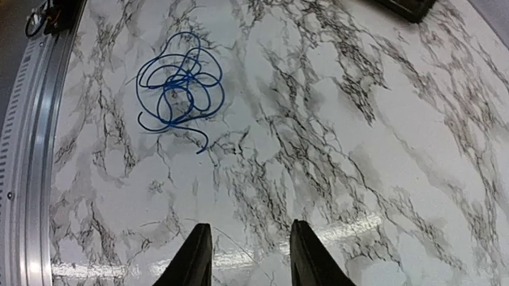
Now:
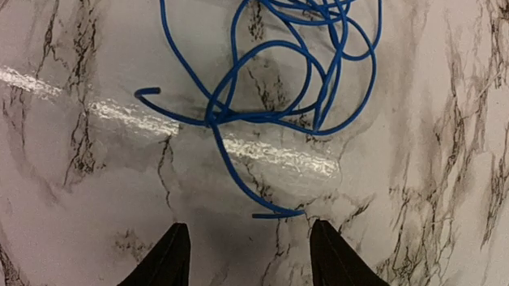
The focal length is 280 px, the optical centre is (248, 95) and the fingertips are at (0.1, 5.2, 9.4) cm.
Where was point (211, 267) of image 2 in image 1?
[189, 182]
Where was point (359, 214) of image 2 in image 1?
[245, 136]
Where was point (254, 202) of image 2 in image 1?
[195, 148]
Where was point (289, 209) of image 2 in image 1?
[210, 145]
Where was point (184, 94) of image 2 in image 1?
[158, 125]
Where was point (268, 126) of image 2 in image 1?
[190, 121]
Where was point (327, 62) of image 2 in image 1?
[203, 92]
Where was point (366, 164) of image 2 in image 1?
[238, 116]
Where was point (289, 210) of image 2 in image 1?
[210, 145]
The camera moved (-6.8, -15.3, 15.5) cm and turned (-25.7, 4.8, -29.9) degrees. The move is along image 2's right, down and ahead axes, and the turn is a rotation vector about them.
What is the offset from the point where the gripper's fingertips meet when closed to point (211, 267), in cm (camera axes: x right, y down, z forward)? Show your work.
Match in image 1: (189, 182)
Lens distortion: too large to triangulate
Estimated depth ≈ 10.8 cm
Right of the camera ≈ -1.7 cm
Down from the camera ≈ 7.7 cm
Offset = (right, down, depth) − fingertips = (-1.7, 7.7, 10.8) − (0.1, 5.2, 9.4) = (-1.8, 2.5, 1.4) cm
Between the fingers? no
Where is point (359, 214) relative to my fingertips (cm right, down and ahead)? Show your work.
Match in image 1: (245, 136)
Lens distortion: significant, but it mostly cancels in the depth
Corrected for the turn = (245, 136) rotated by (25.7, -4.8, 29.9) degrees = (234, -1)
Shift in y = -1 − 214 = -215 px
Pixels from centre = -1 − 95 = -96 px
Depth = (focal length × move down − pixels from centre × move ahead) ÷ shift = (280 × (-15.3) − (-96) × 15.5) ÷ (-215) = (-4284 − (-1488)) ÷ (-215) = -2796 ÷ (-215) = 13.0 cm
Right of the camera ≈ 5.8 cm
Down from the camera ≈ 6.2 cm
Offset = (right, down, depth) − fingertips = (5.8, 6.2, 13.0) − (0.1, 5.2, 9.4) = (5.7, 1.0, 3.6) cm
Between the fingers? no
